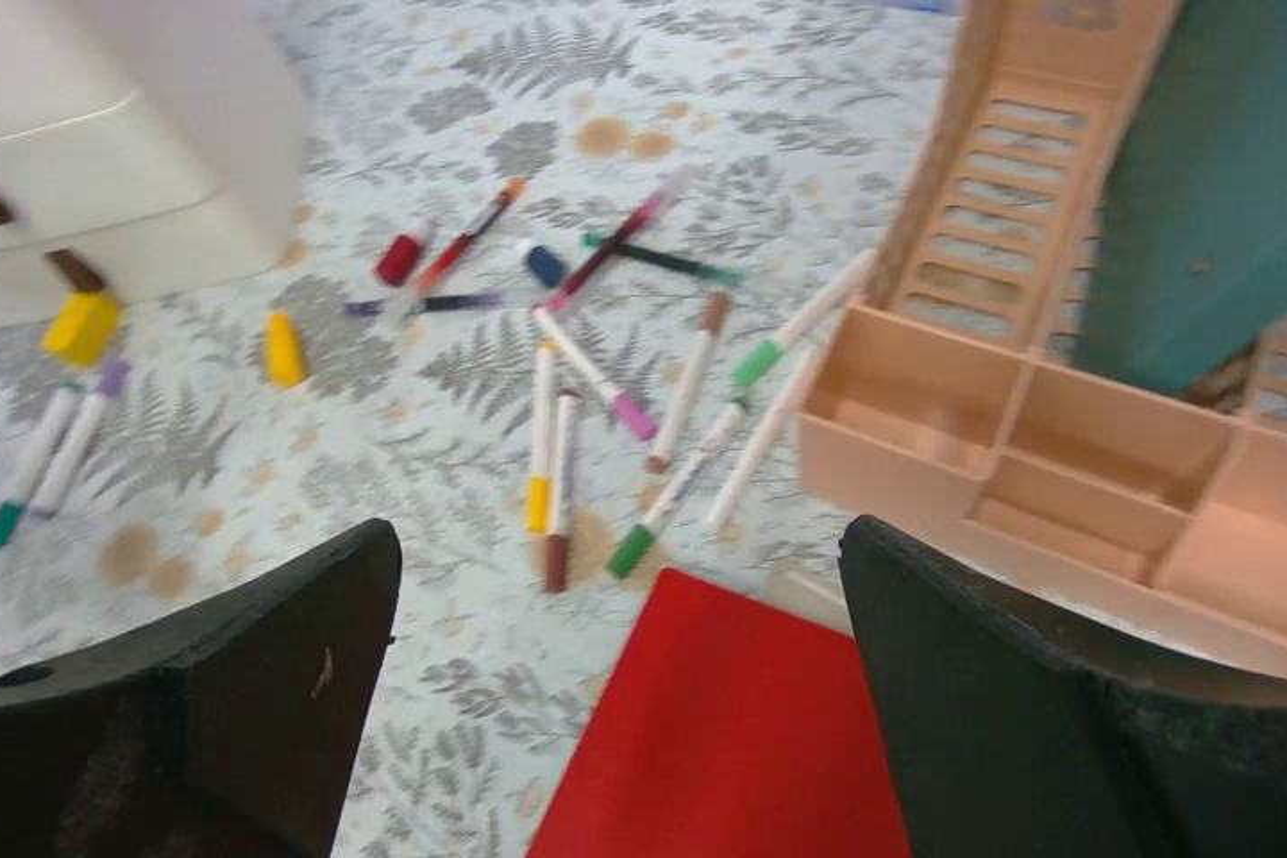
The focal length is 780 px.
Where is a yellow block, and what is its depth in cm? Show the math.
Pixel: (77, 338)
Edge pixels: (66, 359), (98, 293)
Size in pixels = sqrt((98 - 66)^2 + (359 - 293)^2) = 73 px
True size ≈ 5.3 cm
Depth = focal length * true size / size in pixels = 780 * 5.3 / 73 = 56.6 cm
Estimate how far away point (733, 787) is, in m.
0.338
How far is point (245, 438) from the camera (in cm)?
50.8
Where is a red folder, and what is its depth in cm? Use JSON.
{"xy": [730, 767], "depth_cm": 34.3}
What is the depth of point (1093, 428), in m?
0.345
